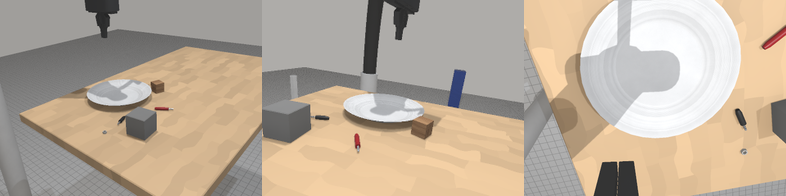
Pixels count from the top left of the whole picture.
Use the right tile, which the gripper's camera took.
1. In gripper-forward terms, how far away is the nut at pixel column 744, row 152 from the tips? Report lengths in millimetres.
196 mm.
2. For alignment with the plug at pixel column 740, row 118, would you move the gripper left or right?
That's right.
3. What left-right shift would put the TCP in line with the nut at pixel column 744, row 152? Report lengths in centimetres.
Maybe 20.7 cm right.
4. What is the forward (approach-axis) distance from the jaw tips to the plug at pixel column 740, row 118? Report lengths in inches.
7.4 in ahead.
